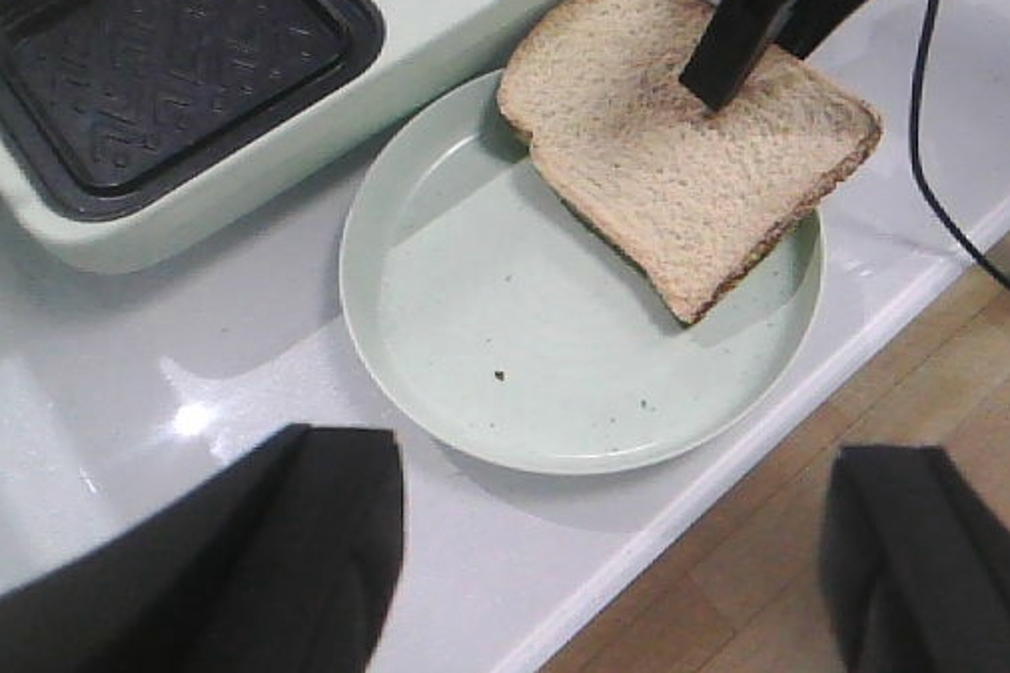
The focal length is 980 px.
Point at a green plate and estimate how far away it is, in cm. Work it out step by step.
Position in the image: (498, 322)
Endpoints: (352, 206), (768, 390)
Size in pixels = sqrt((768 - 352)^2 + (390 - 206)^2) = 455 px
Real size ≈ 17.6 cm
Depth = focal length * real size / size in pixels = 980 * 17.6 / 455 = 37.9 cm
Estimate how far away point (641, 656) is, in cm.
104.3
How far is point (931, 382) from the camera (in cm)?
118.5
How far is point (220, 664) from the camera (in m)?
0.077
